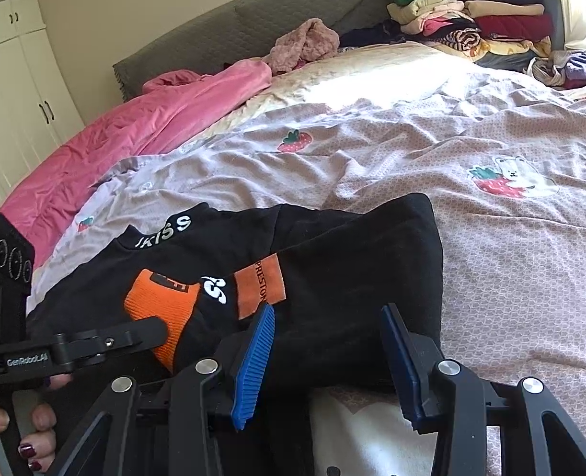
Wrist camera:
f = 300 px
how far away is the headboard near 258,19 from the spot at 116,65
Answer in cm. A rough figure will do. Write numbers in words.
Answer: one hundred twenty centimetres
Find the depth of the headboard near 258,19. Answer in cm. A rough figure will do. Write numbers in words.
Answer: one hundred fifty-three centimetres
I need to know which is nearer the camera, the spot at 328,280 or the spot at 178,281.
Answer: the spot at 328,280
